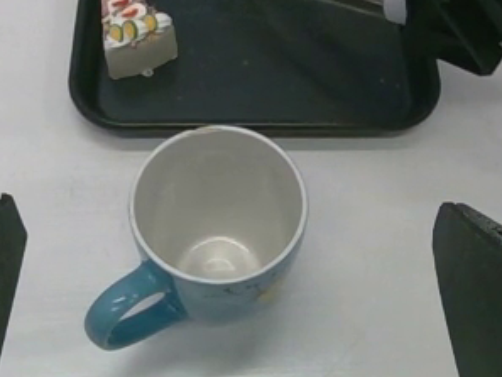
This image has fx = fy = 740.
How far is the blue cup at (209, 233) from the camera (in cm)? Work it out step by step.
True span ≈ 10.2 cm
Edge pixels: (177, 322), (247, 131)
Span in pixels = √((247 − 177)² + (322 − 131)²) = 203 px
Depth = focal length × true span ÷ span in pixels = 740 × 10.2 ÷ 203 = 37.2 cm
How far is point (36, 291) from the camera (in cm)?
41.8
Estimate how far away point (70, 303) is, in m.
0.416
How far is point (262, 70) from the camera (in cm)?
50.4
